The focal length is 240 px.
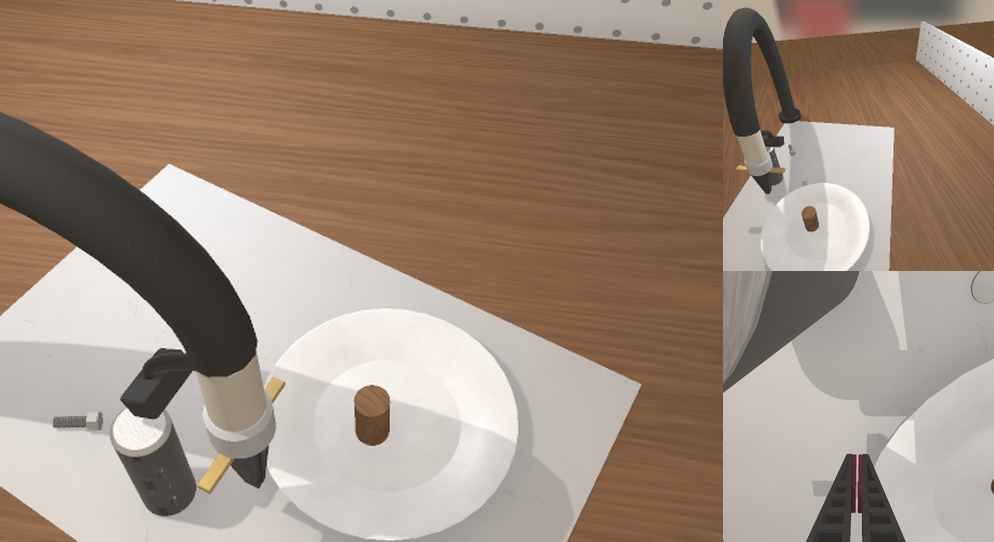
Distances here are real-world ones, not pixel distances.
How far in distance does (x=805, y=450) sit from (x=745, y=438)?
45mm

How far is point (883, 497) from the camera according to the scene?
8.7 centimetres

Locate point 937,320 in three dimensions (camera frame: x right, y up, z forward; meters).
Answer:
(0.046, 0.049, 0.139)

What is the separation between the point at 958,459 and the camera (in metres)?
0.180

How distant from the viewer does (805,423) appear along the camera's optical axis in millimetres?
175

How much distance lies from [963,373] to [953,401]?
25 millimetres

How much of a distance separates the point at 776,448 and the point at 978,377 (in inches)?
5.83

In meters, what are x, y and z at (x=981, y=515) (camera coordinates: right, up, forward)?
(0.106, -0.094, 0.206)

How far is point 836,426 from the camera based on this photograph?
6.91 inches

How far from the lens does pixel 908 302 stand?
0.136m

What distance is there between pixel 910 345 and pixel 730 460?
0.162m

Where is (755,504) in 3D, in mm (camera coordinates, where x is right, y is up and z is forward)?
(-91, -86, 216)

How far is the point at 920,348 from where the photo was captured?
0.147m

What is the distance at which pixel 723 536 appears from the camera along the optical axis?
0.784 ft

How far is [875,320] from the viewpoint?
14.1 cm

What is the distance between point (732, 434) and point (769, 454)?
0.030 metres

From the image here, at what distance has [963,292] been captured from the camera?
5.20 inches
